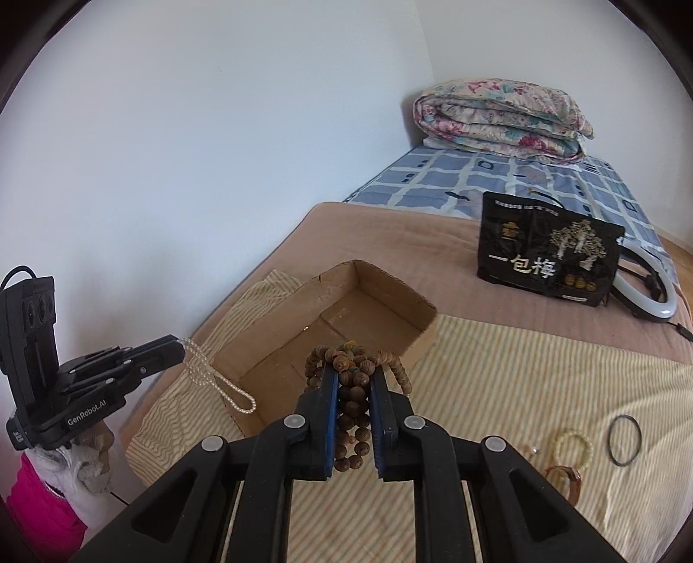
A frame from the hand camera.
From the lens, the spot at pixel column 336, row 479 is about 24.8 cm away.
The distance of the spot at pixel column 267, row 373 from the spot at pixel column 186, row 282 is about 25.3 cm.
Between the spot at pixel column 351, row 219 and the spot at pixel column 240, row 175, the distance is 27.2 cm.
